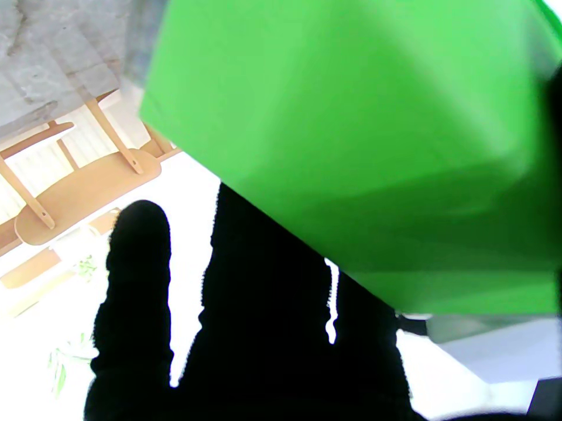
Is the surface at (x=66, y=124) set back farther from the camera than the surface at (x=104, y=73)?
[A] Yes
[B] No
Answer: A
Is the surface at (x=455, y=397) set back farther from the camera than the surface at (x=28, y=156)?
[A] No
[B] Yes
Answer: B
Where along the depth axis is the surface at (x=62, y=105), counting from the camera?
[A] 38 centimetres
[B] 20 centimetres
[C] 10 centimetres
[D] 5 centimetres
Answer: A
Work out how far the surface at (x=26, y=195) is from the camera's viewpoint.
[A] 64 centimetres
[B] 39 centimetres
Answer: B
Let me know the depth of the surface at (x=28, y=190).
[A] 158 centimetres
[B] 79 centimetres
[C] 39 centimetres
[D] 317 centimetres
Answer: C
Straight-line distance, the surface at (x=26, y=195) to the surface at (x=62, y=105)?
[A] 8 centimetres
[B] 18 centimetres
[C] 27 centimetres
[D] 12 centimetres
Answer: D
